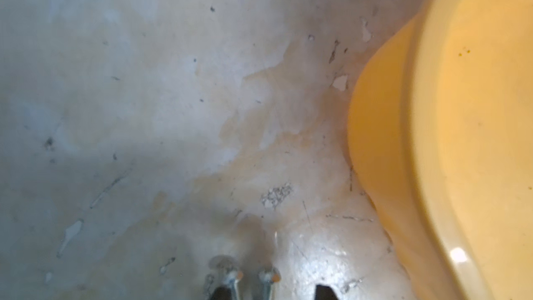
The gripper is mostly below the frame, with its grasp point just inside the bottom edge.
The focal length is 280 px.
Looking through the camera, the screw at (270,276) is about 116 millimetres away.
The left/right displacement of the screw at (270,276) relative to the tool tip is 6 millimetres to the left.
